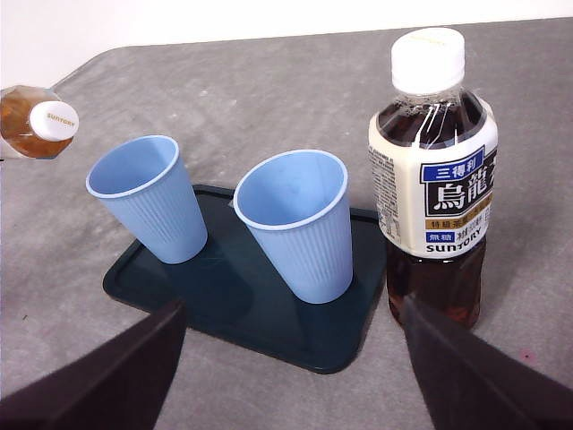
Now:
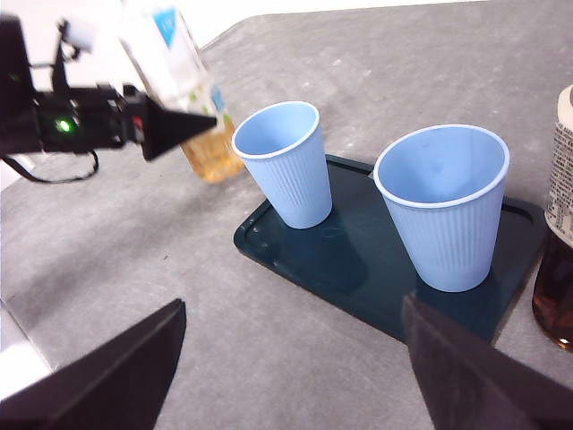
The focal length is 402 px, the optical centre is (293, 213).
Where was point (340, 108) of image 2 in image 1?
[210, 138]
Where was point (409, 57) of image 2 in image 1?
[270, 87]
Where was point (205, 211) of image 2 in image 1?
[69, 259]
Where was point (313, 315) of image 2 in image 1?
[195, 351]
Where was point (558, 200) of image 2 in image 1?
[383, 210]
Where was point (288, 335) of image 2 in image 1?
hidden
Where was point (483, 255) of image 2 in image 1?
[342, 265]
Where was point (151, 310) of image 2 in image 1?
[12, 379]
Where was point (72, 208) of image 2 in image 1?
out of view
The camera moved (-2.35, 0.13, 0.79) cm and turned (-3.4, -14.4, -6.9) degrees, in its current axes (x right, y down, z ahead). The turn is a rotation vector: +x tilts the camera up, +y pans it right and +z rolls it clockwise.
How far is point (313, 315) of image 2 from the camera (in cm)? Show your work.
Same point in image 1: (195, 351)
Lens distortion: small
With the camera's turn undone = (195, 351) rotated by (3.4, 14.4, 6.9) degrees = (285, 315)
Disparity in x = 285 - 313 = -28 px
Pixels from centre = 285 - 293 = -8 px
Depth = (focal length · move right - pixels from centre · move ahead) / disparity = (402 · (-2.35) - (-8) · 0.79) / (-28) = (-944.7 - (-6.32)) / (-28) = -938.38 / (-28) = 33.5 cm
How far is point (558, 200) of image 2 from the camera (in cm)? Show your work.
Same point in image 1: (383, 210)
Lens distortion: small
With the camera's turn undone = (383, 210) rotated by (3.4, 14.4, 6.9) degrees = (499, 203)
Disparity in x = 499 - 558 = -59 px
Pixels from centre = 499 - 293 = 206 px
Depth = (focal length · move right - pixels from centre · move ahead) / disparity = (402 · (-2.35) - 206 · 0.79) / (-59) = (-944.7 - 162.74) / (-59) = -1107.44 / (-59) = 18.8 cm
